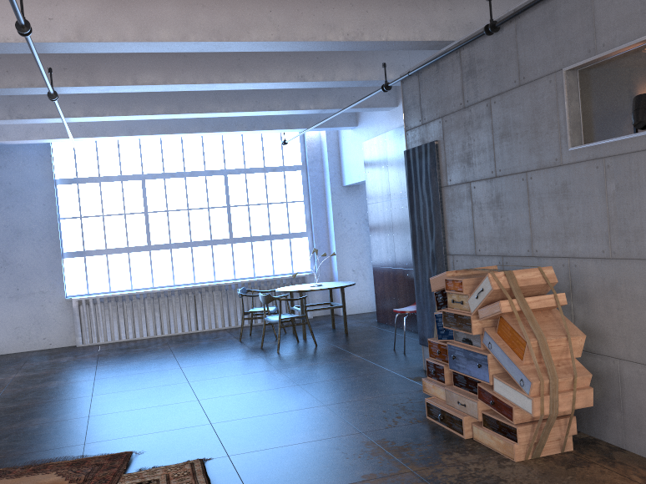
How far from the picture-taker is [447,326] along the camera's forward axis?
5.83 metres

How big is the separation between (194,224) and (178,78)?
5910mm

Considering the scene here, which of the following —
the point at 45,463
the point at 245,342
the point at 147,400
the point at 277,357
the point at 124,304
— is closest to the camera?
the point at 45,463

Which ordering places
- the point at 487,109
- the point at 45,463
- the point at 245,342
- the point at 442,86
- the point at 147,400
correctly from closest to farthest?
1. the point at 45,463
2. the point at 487,109
3. the point at 442,86
4. the point at 147,400
5. the point at 245,342

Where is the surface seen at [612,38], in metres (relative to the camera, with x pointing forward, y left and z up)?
(4.82, -1.91, 1.34)

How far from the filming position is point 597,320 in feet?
17.1

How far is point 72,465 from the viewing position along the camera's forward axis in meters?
5.85

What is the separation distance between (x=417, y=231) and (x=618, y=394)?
11.4 ft

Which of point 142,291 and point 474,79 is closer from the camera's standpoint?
point 474,79

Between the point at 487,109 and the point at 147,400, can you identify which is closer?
the point at 487,109

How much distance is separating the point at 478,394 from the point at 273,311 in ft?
23.0

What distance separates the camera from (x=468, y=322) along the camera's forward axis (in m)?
5.47

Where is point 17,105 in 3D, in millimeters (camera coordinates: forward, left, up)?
(9840, 3990, 1780)

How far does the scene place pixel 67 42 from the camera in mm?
6405

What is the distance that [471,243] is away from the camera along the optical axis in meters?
7.02

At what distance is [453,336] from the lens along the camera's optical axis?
598 centimetres

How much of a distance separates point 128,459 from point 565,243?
12.4ft

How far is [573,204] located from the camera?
5.38 m

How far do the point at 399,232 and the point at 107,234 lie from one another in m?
5.55

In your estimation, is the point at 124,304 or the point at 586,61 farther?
the point at 124,304

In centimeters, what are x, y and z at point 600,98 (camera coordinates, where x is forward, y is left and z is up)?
(515, -196, 101)

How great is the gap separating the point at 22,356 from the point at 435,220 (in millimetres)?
8157

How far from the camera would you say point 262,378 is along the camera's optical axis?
878 centimetres
